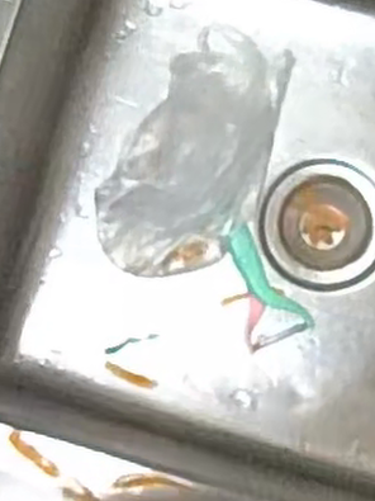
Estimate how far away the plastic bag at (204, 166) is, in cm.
80.3
